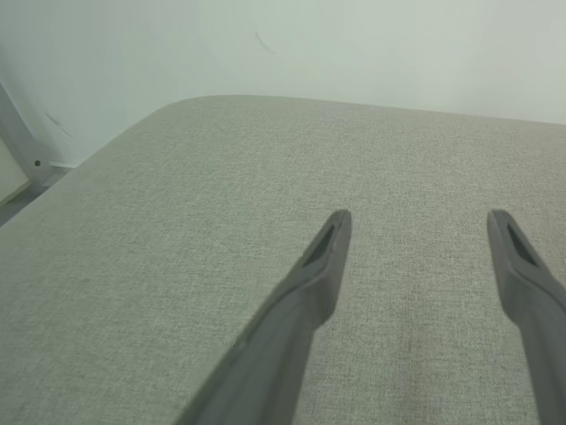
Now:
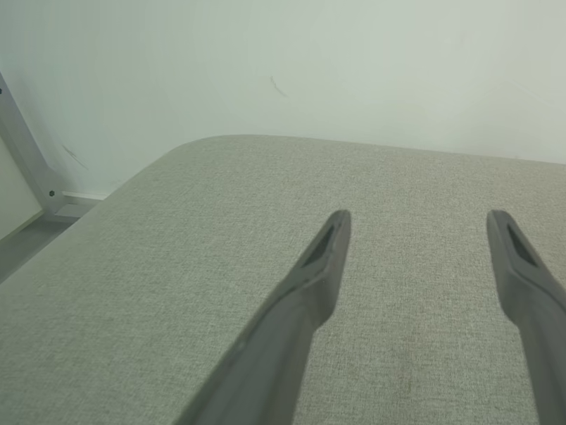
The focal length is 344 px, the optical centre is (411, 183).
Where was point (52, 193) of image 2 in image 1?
[38, 163]
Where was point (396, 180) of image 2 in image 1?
[393, 138]
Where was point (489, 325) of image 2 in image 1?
[494, 284]
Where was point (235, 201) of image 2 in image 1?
[221, 160]
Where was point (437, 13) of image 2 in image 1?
out of view
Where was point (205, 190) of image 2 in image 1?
[188, 149]
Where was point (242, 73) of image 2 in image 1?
[228, 31]
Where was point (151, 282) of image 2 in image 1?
[129, 242]
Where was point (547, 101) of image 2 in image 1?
[552, 59]
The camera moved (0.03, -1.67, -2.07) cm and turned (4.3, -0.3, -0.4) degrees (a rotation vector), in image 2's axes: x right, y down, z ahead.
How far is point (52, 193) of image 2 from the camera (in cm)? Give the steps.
Match in image 1: (38, 163)
Lens distortion: too large to triangulate
Depth ≈ 66.5 cm
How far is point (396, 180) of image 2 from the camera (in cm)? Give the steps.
Match in image 1: (393, 138)
Lens distortion: small
With the camera's turn undone = (393, 138) rotated by (-4.3, 0.3, 0.4) degrees = (395, 164)
Disparity in y = 164 - 180 = -16 px
Pixels from centre = 164 - 183 = -19 px
Depth = (focal length × move down - pixels from centre × move ahead) / disparity = (344 × (-1.67) - (-19) × (-2.07)) / (-16) = (-574.48 - 39.33) / (-16) = -613.81 / (-16) = 38.4 cm
